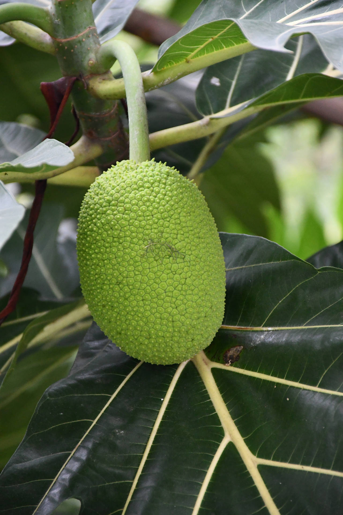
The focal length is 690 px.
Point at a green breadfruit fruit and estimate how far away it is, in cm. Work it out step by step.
Pixel: (151, 262)
Opposite edges: (126, 161), (174, 362)
Apparent span = sqrt((174 - 126)**2 + (362 - 161)**2) = 207 px
Actual span ~ 16.3 cm
Depth = focal length * actual span / apparent span = 690 * 16.3 / 207 = 54.3 cm
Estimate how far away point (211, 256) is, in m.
0.553
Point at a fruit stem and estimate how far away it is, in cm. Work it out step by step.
Pixel: (131, 95)
Opposite edges: (116, 40), (146, 160)
Apparent span = sqrt((146 - 116)**2 + (160 - 40)**2) = 124 px
Actual span ~ 10.0 cm
Depth = focal length * actual span / apparent span = 690 * 10.0 / 124 = 55.6 cm
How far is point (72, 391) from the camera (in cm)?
58.7
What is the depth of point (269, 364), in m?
0.565
